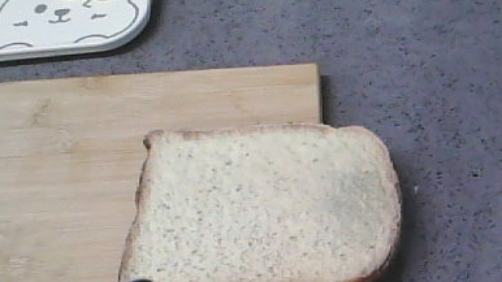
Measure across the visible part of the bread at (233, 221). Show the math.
Physical size ≈ 13.5 cm
Endpoints: (133, 225), (400, 215)
Size in the image = √((400 − 133)² + (225 − 215)²) = 267 px
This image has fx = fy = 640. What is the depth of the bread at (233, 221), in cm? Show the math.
Distance from the camera = focal length × physical size / size in the image = 640 × 13.5 / 267 = 32.4 cm
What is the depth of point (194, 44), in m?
0.456
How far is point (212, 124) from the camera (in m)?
0.389
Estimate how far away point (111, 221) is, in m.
0.350
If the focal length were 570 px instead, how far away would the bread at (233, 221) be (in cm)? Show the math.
Distance from the camera = focal length × physical size / size in the image = 570 × 13.5 / 267 = 28.8 cm
